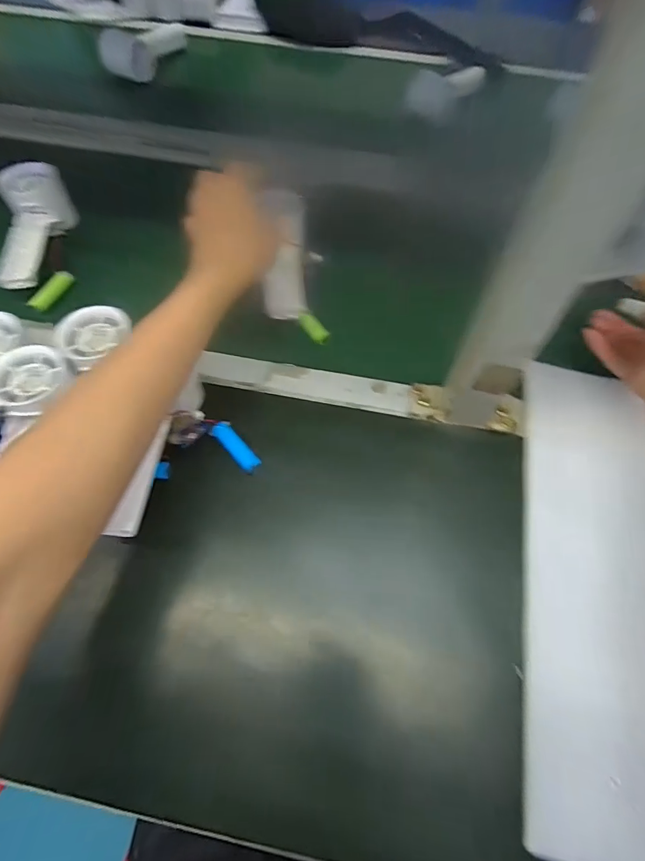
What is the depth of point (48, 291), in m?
0.443
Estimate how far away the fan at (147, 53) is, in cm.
70.1
